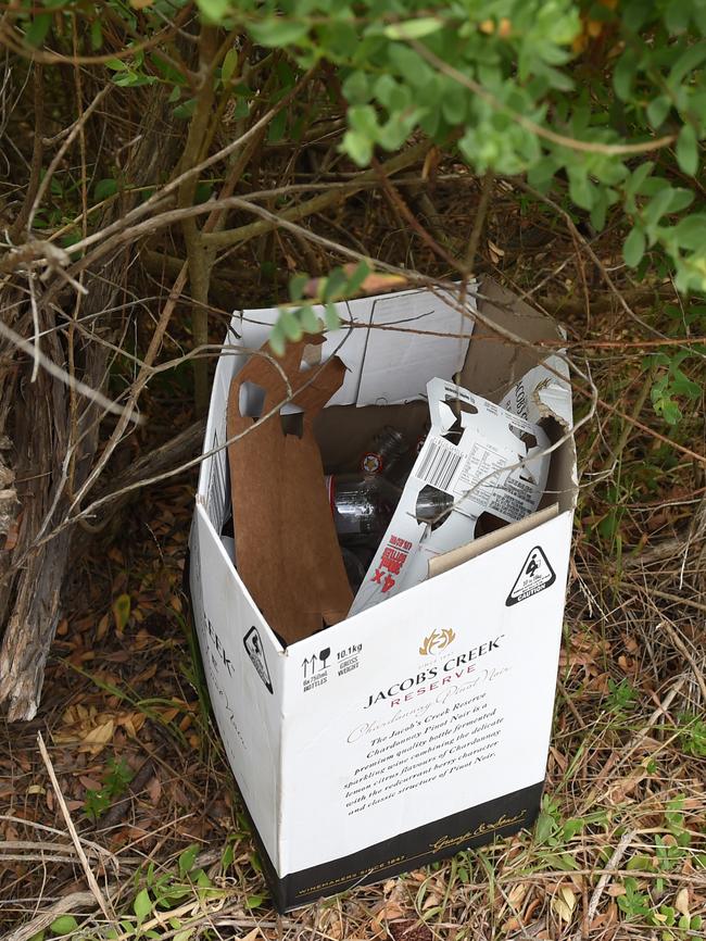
Q: What's the jacob's creek wine box at pixel (412, 657)'s width?
A: 30.8 centimetres
Q: Estimate the real-world distance between the bare twig at pixel (72, 832) and the thin stick at pixel (531, 123).
A: 74.2 centimetres
Q: Pick the larger object: the jacob's creek wine box at pixel (412, 657) or the bare twig at pixel (72, 832).
A: the jacob's creek wine box
Q: How far does the cardboard insert at pixel (286, 493) lie from the point of view of this shot?
A: 127.0 centimetres
Q: Planning a pinch grasp on the cardboard insert at pixel (286, 493): how wide is it?
A: 8.5 centimetres
Q: Next, the distance between the jacob's creek wine box at pixel (412, 657) and the branch at pixel (310, 203).
A: 41.8 centimetres
